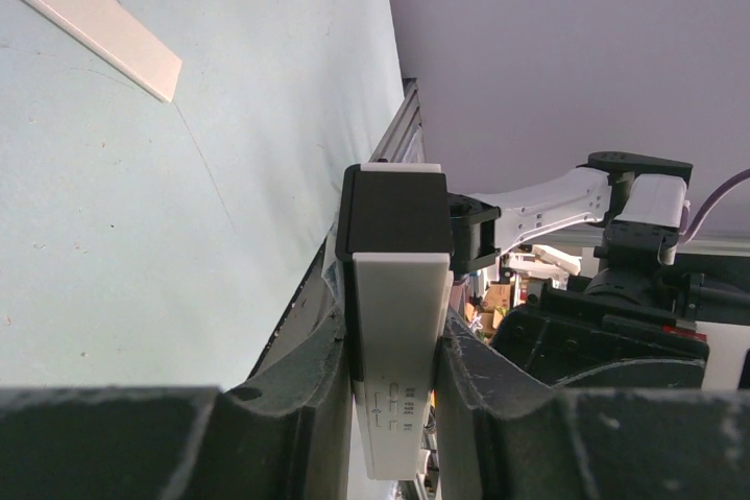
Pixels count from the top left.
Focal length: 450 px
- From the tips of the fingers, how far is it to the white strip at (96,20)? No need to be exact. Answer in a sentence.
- I'd put it at 195 mm.
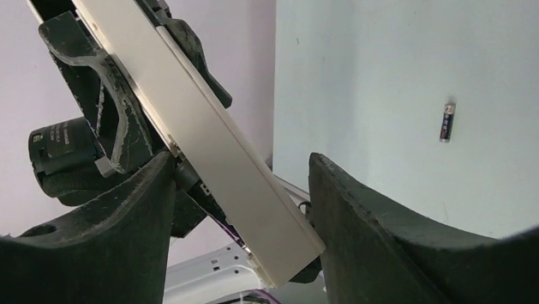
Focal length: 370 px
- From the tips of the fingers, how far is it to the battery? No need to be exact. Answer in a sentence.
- I'd put it at 337 mm.
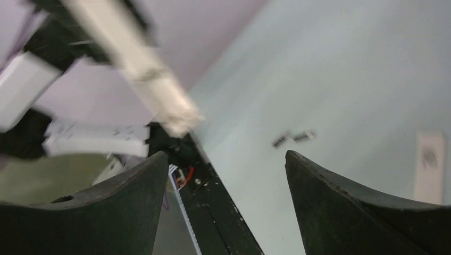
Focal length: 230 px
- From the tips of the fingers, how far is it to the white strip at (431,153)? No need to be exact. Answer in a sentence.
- I'd put it at 342 mm.
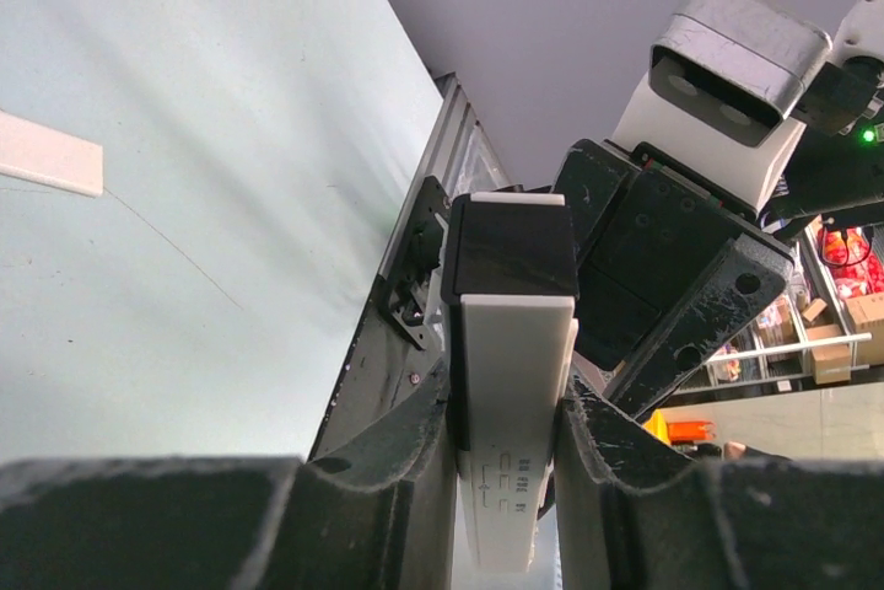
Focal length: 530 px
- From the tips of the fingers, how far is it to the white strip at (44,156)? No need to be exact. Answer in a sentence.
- I'd put it at 255 mm.
